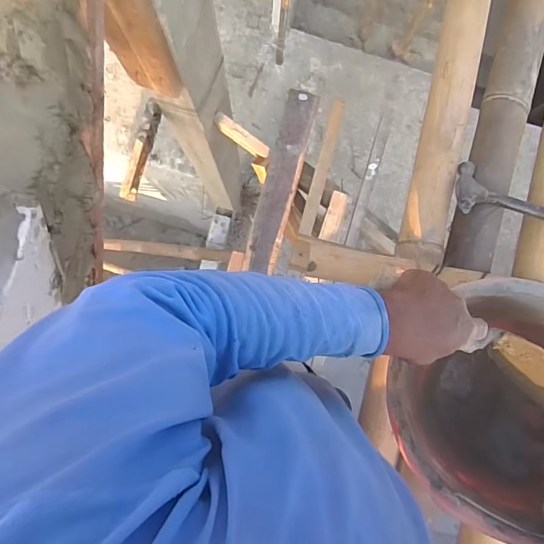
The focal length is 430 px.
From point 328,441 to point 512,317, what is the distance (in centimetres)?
44.7

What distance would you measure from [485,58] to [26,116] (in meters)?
0.690

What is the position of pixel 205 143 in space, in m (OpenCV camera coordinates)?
(-0.196, -0.388, 1.311)

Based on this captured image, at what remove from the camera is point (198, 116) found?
3.638ft

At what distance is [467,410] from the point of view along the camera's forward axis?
61.1 centimetres

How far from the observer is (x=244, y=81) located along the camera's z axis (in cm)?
239.8

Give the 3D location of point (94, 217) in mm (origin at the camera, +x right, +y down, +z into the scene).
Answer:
(-261, -82, 668)

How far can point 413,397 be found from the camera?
0.547 m

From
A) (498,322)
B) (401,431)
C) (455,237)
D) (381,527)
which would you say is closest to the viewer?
(381,527)

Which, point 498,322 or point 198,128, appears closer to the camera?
point 498,322

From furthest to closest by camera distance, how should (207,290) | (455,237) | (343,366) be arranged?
(343,366) → (455,237) → (207,290)

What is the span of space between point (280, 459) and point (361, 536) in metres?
0.045

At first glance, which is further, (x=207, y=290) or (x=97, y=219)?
(x=97, y=219)

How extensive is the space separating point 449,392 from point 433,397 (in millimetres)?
35

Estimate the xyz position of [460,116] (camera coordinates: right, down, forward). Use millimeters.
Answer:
(299, -245, 646)

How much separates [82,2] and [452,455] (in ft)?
2.346

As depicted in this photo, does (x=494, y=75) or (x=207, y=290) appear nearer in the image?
(x=207, y=290)

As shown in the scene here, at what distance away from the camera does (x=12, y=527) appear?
0.383 ft

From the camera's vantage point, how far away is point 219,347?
28.9cm

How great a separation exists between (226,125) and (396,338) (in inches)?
42.03

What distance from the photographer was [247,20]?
7.903 ft

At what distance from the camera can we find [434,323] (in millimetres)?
363

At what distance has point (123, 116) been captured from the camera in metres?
2.457
